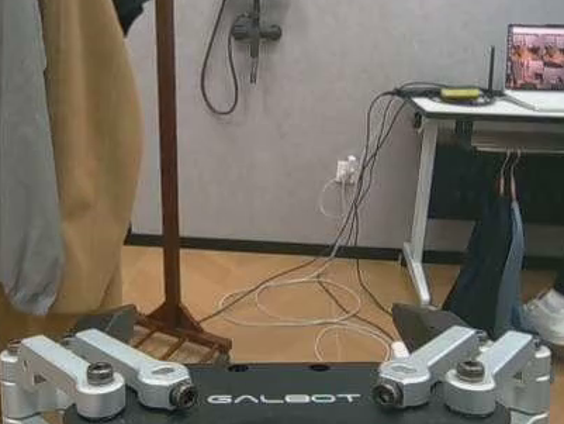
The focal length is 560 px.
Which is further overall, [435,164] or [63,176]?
[435,164]

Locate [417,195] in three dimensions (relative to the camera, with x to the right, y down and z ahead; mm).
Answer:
(518, -67, 2188)

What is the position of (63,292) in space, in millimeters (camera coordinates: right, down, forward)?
(-318, 117, 792)

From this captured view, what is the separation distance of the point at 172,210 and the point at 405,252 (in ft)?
3.794

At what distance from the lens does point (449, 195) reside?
2147 mm

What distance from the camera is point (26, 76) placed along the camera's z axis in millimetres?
688

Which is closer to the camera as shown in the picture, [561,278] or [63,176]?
[63,176]

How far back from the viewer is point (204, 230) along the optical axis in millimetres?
2441

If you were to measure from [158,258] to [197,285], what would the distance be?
319 millimetres

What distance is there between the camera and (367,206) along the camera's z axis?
2381 millimetres

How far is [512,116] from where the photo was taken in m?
1.721

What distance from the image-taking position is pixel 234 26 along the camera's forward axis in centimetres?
209.4

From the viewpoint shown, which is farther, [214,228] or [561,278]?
[214,228]

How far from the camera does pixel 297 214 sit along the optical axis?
2408 mm

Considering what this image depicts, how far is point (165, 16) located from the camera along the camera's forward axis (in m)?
1.375

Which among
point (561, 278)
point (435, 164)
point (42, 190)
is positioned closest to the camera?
point (42, 190)

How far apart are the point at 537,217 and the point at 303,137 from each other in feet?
3.079

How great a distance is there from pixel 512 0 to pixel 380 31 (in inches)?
19.31

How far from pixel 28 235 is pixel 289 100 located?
162.7cm

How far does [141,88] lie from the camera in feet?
7.238

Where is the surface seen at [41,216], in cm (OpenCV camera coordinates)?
(-32.5, 0.6, 72.8)

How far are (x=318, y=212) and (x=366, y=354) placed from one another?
753 millimetres

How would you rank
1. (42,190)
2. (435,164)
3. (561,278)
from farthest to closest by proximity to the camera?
(435,164) → (561,278) → (42,190)
